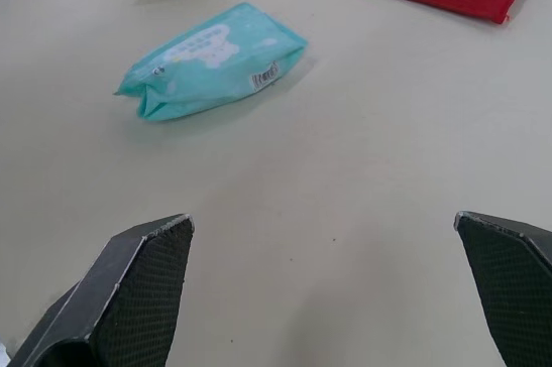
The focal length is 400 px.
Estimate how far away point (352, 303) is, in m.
0.132
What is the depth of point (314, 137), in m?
0.195
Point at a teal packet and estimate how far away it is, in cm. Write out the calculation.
Location: (237, 53)
Endpoints: (139, 105), (286, 28)
Apparent size = sqrt((286 - 139)^2 + (105 - 28)^2) = 166 px
Actual size: about 9.4 cm
Depth = focal length * actual size / apparent size = 400 * 9.4 / 166 = 22.7 cm
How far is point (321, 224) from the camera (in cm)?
15.7
